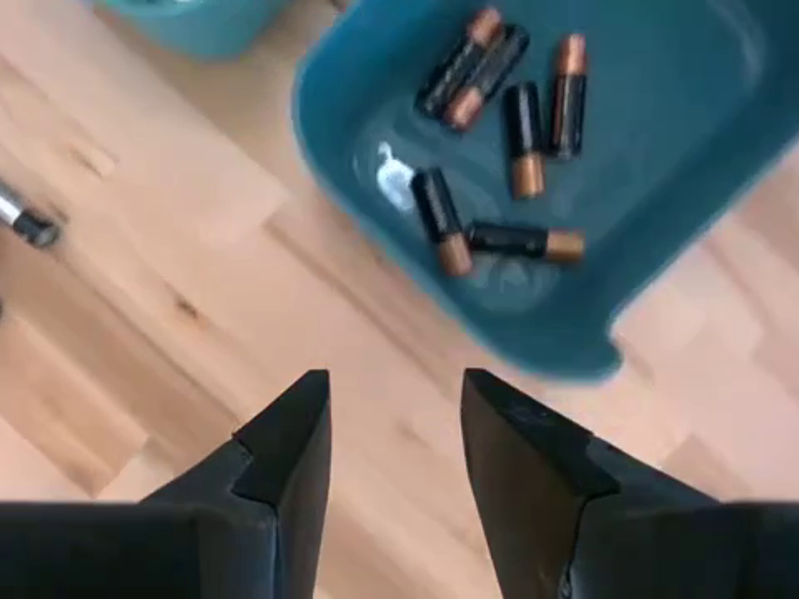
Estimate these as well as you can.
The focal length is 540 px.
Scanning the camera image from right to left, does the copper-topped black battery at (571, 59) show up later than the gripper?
no
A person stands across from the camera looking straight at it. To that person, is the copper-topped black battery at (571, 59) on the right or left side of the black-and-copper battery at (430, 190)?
left
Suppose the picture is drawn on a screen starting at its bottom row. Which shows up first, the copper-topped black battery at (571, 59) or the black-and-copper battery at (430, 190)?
the black-and-copper battery
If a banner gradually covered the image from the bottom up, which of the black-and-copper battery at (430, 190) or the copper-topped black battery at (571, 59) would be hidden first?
the black-and-copper battery
